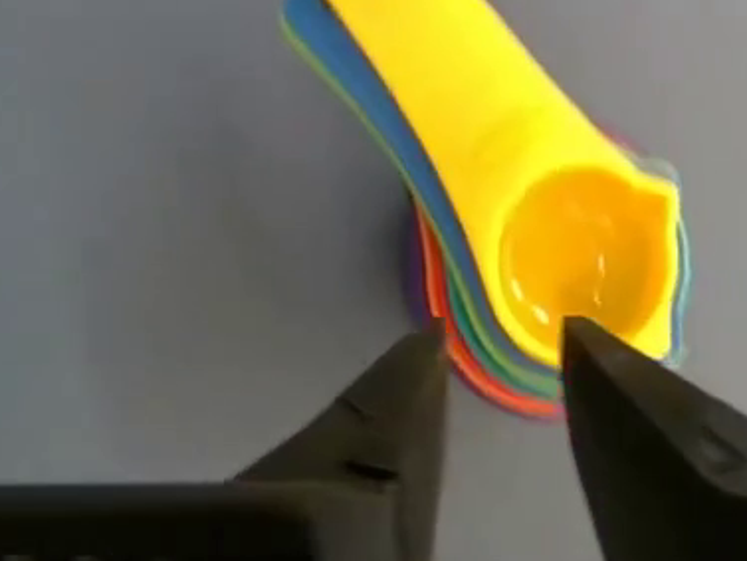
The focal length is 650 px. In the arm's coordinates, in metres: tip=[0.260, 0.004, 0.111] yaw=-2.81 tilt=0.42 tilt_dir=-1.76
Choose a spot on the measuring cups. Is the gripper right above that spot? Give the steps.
Measuring cups: at (512, 226)
Going straight down, the gripper lands at: (412, 297)
Error right in the picture ≈ 0.014 m
Error up in the picture ≈ 0.023 m
Picture right, in the arm's axes = (cos(yaw), sin(yaw)) = (cos(-2.81), sin(-2.81)) = (-0.946, -0.326)
Picture up, in the arm's axes = (-sin(yaw), cos(yaw)) = (0.326, -0.946)
Move = error right · picture right + error up · picture up = 0.014 · (-0.946, -0.326) + 0.023 · (0.326, -0.946) = (-0.006, -0.026) m
Target = tip + move = (0.260, 0.004) + (-0.006, -0.026) = (0.254, -0.022) m
Distance to move = √((-0.006)² + (-0.026)²) = 0.027 m
Lined up (within 0.02 m)? 0.027 ≥ 0.02, so no
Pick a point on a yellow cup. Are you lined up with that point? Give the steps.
Yellow cup: at (571, 256)
Going straight down, the gripper lands at: (412, 297)
Error right in the picture ≈ 0.033 m
Error up in the picture ≈ 0.015 m
Picture right, in the arm's axes = (cos(yaw), sin(yaw)) = (cos(-2.81), sin(-2.81)) = (-0.946, -0.326)
Picture up, in the arm's axes = (-sin(yaw), cos(yaw)) = (0.326, -0.946)
Move = error right · picture right + error up · picture up = 0.033 · (-0.946, -0.326) + 0.015 · (0.326, -0.946) = (-0.026, -0.025) m
Target = tip + move = (0.260, 0.004) + (-0.026, -0.025) = (0.234, -0.021) m
Distance to move = √((-0.026)² + (-0.025)²) = 0.036 m
Lined up (within 0.02 m)? 0.036 ≥ 0.02, so no
